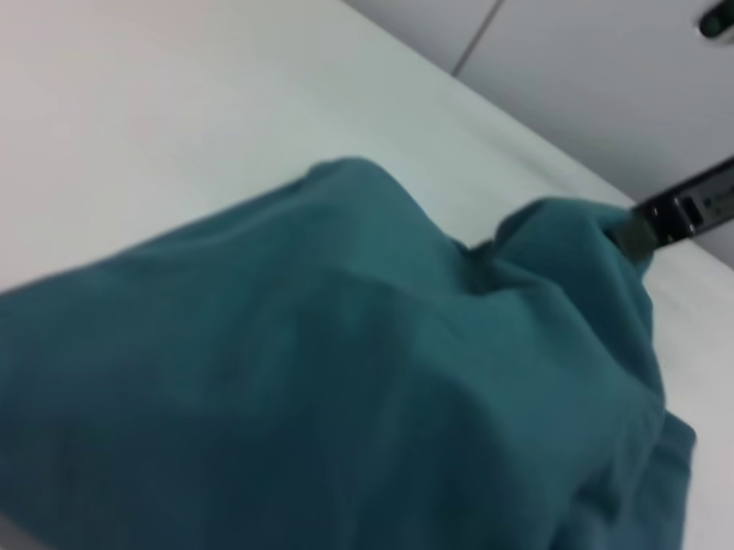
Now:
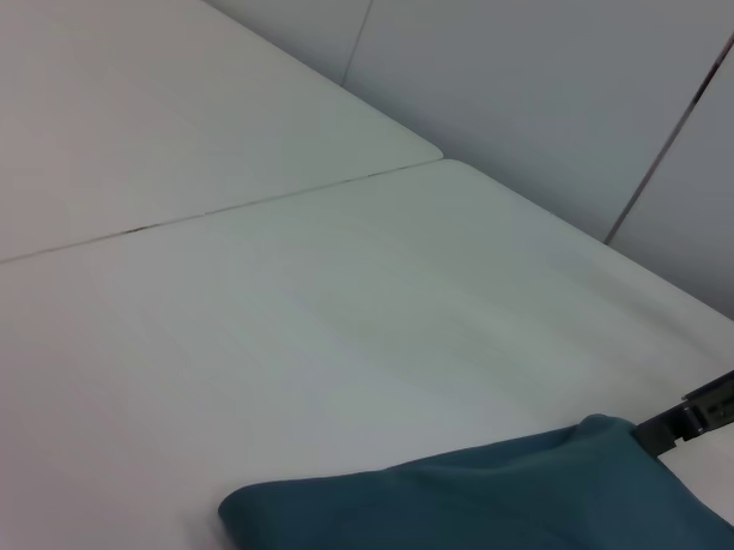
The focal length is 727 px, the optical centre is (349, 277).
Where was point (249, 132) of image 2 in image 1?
out of view
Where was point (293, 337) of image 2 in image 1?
[56, 115]
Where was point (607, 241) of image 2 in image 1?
[455, 73]
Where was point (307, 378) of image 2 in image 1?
[68, 160]
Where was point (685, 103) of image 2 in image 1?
out of view
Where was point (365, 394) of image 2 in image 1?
[148, 185]
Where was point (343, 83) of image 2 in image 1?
out of view
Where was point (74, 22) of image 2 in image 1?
out of view
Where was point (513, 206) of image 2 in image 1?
[358, 28]
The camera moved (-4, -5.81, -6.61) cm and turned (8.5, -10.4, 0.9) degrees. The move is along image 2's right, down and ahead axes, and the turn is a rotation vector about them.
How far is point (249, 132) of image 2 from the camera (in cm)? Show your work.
Match in image 1: out of view, so can't triangulate
Depth ≈ 69.7 cm
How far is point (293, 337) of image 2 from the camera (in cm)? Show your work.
Match in image 1: (56, 115)
Lens distortion: small
Corrected for the turn = (56, 115) rotated by (-8.5, 10.4, -0.9) degrees = (203, 234)
Parallax in y = 234 - 337 = -103 px
Pixels from centre = 234 - 277 = -43 px
Depth = (focal length × move down - pixels from centre × move ahead) / parallax = (727 × (-5.81) - (-43) × (-6.61)) / (-103) = (-4223.87 - 284.23) / (-103) = -4508.1 / (-103) = 43.8 cm
